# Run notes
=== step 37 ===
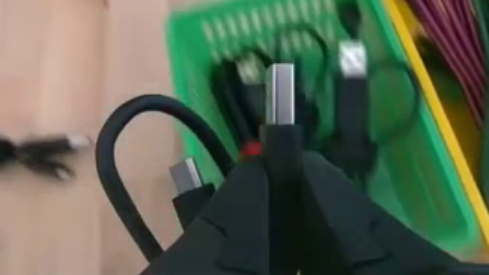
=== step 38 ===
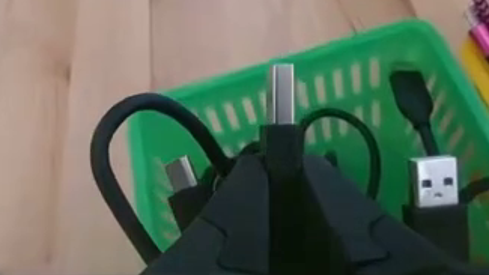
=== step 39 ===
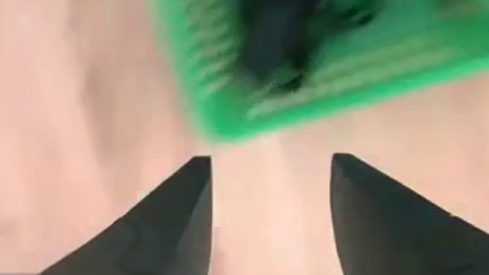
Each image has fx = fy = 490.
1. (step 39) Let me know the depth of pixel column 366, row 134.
227 mm
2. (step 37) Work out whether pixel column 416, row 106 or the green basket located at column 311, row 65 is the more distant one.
the green basket located at column 311, row 65
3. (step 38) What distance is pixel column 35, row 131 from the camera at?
250 mm
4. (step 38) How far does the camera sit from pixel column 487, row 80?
153 mm
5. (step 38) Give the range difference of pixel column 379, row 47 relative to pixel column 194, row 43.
-84 mm
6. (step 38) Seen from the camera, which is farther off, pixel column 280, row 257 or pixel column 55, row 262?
pixel column 55, row 262
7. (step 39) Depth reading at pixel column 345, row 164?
101 mm
